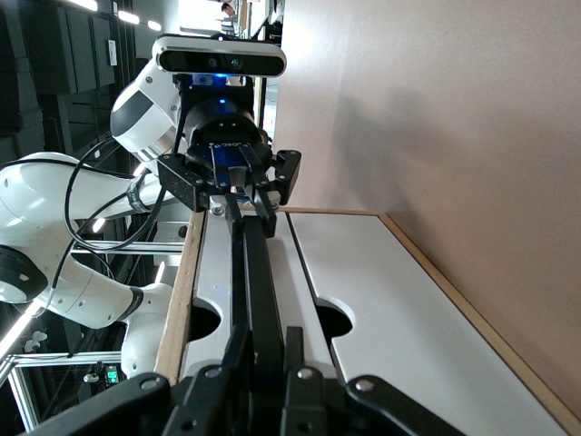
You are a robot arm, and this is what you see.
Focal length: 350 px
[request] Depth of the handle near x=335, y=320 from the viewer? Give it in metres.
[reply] 0.230 meters
